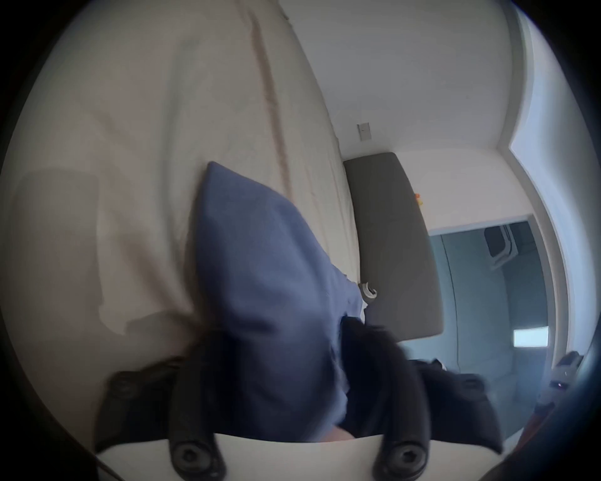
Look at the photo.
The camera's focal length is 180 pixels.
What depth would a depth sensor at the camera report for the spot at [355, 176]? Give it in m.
around 1.371 m
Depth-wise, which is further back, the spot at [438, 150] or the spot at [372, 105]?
the spot at [438, 150]
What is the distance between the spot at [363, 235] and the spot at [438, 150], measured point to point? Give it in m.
around 1.240 m
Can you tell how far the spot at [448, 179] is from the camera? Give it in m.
around 1.094 m
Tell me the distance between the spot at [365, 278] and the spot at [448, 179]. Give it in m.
around 1.128 m
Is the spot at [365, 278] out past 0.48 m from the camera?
yes
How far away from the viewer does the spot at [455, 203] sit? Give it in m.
around 1.003 m
